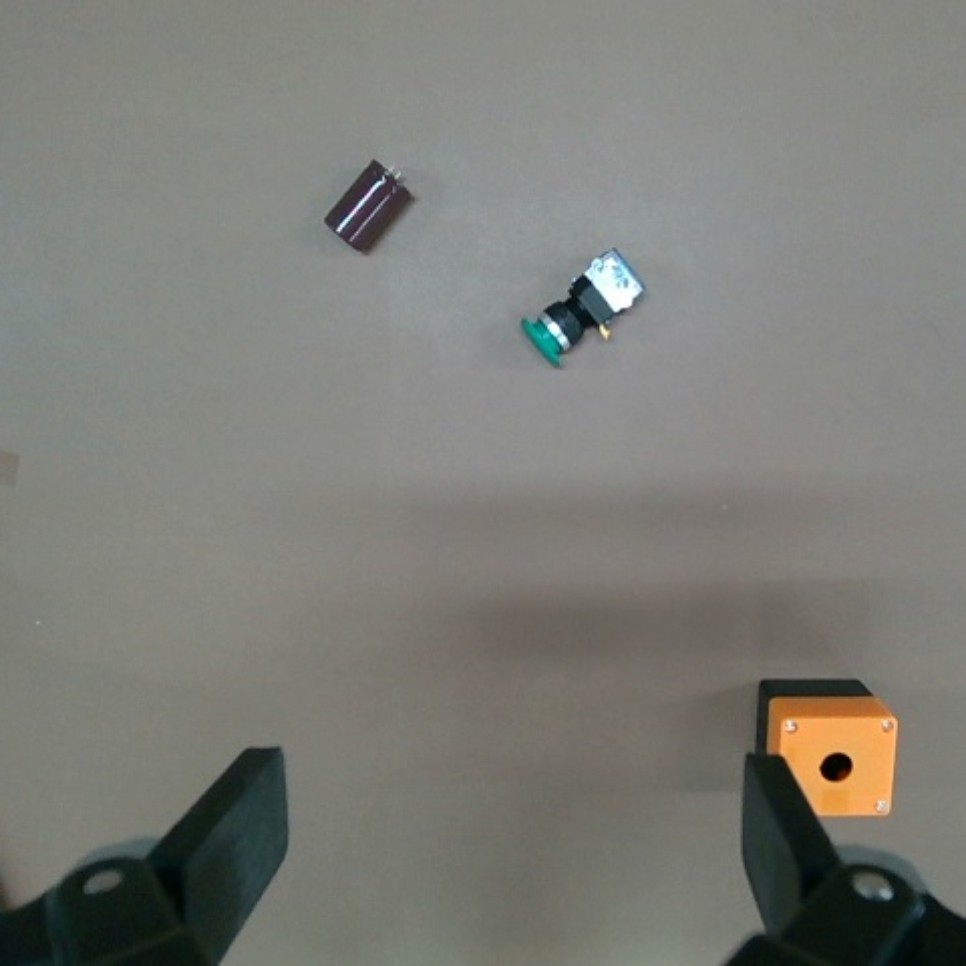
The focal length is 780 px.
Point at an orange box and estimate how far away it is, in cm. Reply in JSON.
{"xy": [834, 729], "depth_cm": 51.0}
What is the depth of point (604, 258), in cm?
49.5
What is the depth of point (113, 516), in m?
0.546
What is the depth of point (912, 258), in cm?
51.7
